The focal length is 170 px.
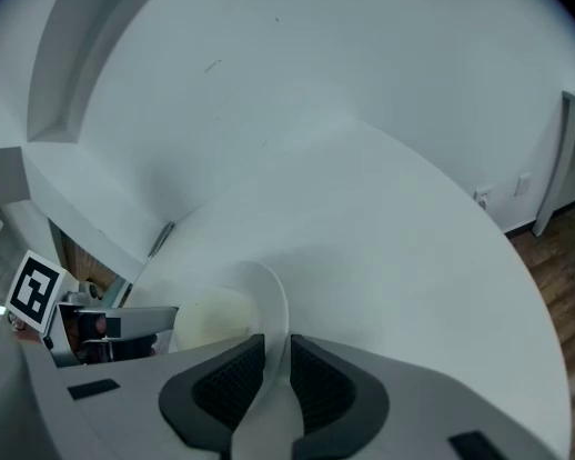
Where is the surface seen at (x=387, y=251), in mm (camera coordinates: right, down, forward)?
(75, 15, 115)

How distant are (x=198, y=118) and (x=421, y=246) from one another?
512 millimetres

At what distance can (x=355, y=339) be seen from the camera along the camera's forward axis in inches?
3.36

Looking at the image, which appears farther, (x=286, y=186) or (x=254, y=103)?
(x=254, y=103)

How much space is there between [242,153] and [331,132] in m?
0.233

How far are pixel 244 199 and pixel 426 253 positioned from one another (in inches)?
12.39

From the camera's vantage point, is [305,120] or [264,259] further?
[305,120]

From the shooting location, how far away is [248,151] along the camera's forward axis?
43.0cm

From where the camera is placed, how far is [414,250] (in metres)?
0.105

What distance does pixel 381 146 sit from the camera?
0.225 meters

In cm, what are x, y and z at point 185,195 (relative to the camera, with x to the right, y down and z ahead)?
(-35.0, -12.9, 52.5)

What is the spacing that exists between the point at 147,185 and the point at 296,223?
62.0 centimetres

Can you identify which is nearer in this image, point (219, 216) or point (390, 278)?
point (390, 278)

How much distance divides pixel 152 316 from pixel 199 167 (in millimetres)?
459

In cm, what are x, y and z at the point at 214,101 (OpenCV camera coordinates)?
(-16.9, -31.6, 34.0)

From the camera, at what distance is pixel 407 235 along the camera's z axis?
0.378ft

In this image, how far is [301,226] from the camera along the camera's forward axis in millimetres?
187

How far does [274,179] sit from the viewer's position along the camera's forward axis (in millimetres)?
329

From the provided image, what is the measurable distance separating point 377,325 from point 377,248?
58mm

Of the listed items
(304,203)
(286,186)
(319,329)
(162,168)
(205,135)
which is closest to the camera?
(319,329)

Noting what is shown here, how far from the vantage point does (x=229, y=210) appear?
34.8 centimetres

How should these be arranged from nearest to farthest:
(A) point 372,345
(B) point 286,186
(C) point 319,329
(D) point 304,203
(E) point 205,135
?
(A) point 372,345
(C) point 319,329
(D) point 304,203
(B) point 286,186
(E) point 205,135

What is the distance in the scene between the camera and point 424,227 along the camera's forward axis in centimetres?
11.2
